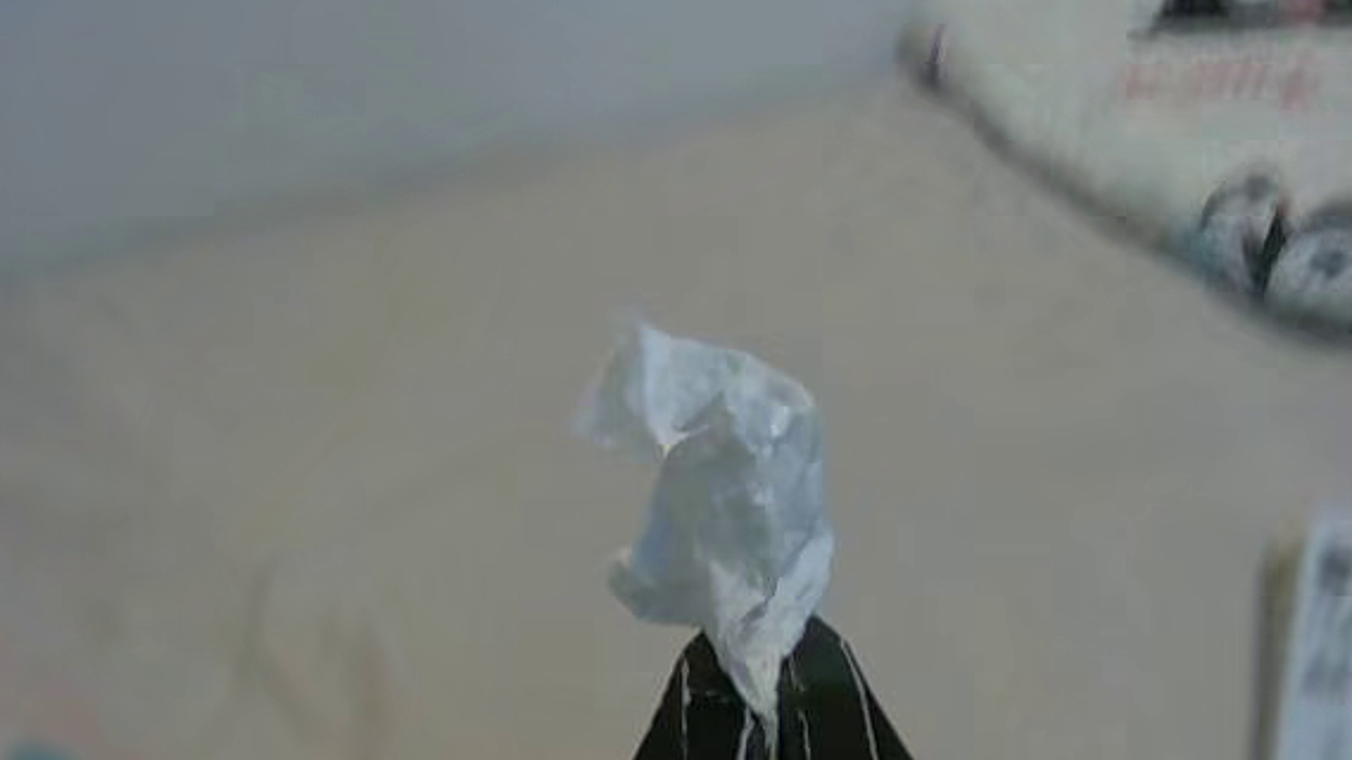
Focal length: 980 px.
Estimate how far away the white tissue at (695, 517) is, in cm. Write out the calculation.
Physical span ≈ 2.8 cm
Edge pixels: (654, 621), (758, 361)
Apparent span = √((758 − 654)² + (621 − 361)²) = 280 px
Distance from the camera = focal length × physical span ÷ apparent span = 980 × 2.8 ÷ 280 = 9.8 cm
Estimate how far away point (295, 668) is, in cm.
45.7
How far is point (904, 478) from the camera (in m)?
0.51
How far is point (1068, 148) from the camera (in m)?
0.72
